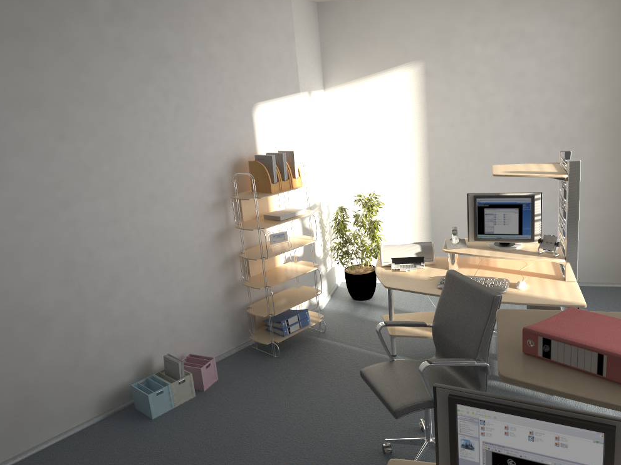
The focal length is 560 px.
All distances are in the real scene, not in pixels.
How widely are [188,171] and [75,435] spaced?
2061 mm

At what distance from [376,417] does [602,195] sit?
3257 mm

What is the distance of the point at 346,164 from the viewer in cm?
598

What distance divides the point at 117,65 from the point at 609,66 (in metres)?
4.22

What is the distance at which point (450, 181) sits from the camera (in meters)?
5.70

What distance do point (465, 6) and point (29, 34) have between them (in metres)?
3.78

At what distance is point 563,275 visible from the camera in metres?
3.92

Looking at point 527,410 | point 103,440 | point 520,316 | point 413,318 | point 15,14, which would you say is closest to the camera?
point 527,410

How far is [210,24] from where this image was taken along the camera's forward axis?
14.2ft

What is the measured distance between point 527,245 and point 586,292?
67.9 inches

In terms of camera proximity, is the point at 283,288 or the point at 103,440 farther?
the point at 283,288

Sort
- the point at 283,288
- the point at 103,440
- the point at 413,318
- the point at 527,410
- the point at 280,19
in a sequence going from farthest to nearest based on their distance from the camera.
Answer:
1. the point at 283,288
2. the point at 280,19
3. the point at 413,318
4. the point at 103,440
5. the point at 527,410

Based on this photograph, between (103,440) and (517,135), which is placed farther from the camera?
(517,135)

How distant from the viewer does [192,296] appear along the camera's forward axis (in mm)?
4504

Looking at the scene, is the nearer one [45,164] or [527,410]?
[527,410]

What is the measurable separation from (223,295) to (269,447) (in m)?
1.54

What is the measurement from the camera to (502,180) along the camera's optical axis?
18.2 ft

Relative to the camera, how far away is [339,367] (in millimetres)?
4431

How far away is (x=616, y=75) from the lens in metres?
5.01

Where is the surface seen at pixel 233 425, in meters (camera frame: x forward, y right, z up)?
(3.80, -0.53, -1.32)

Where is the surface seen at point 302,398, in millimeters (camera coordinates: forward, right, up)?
(4037, -54, -1211)

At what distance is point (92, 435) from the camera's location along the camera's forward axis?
12.6 ft

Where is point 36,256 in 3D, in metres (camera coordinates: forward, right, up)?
(3.60, -1.77, -0.16)
